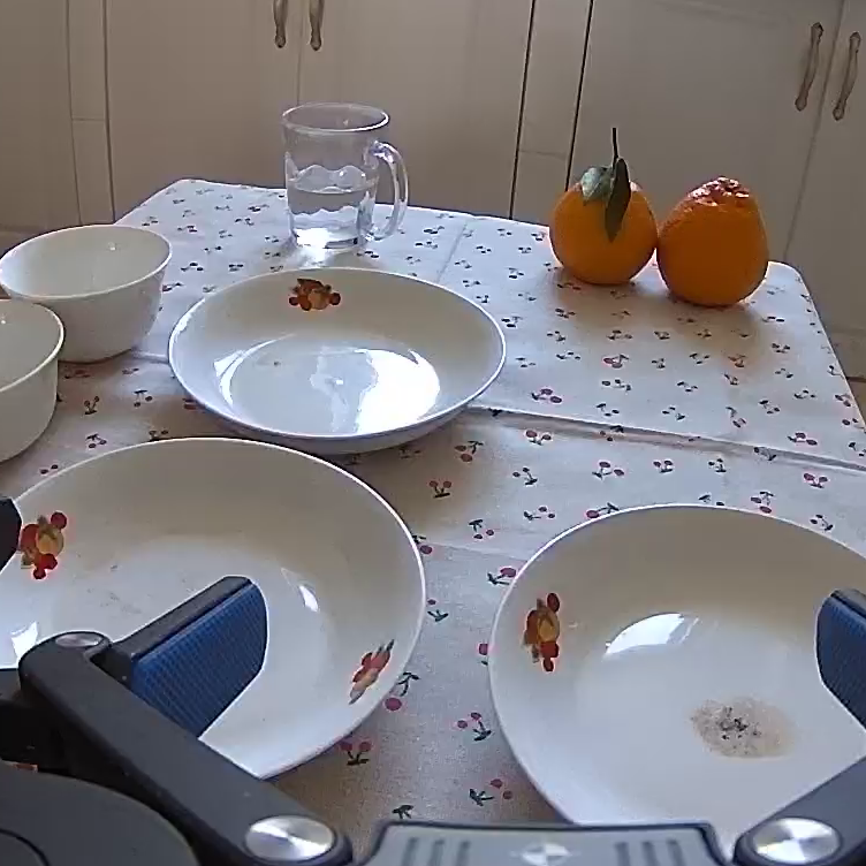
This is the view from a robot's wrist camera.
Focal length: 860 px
<question>Would moving the white bowl seen at 52,271 left or right bring it to the horizontal centre of the image?</question>
<answer>right</answer>
<question>For the white bowl seen at 52,271 to end up at the white plate seen at 320,358, does it shift right or left?</question>
<answer>right</answer>
<question>hey, in this photo is the white bowl seen at 52,271 on the left or right side of the orange seen at 711,244?</question>
<answer>left</answer>
